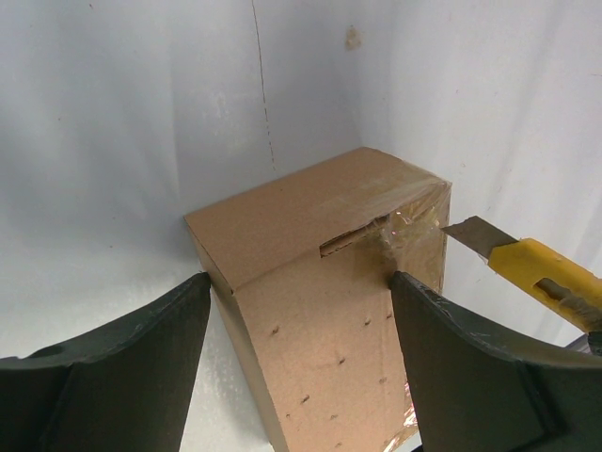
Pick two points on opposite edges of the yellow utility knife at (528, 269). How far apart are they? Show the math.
Actual size: about 1.7 cm
Endpoints: (517, 286), (544, 246)
Size in the image = sqrt((544 - 517)^2 + (286 - 246)^2) = 48 px
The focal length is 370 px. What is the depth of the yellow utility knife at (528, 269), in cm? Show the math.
Depth = focal length * actual size / size in the image = 370 * 1.7 / 48 = 13.1 cm
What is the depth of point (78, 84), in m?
0.108
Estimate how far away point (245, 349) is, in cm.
14.9
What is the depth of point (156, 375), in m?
0.094
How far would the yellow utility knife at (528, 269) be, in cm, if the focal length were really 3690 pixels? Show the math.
Depth = focal length * actual size / size in the image = 3690 * 1.7 / 48 = 130.7 cm
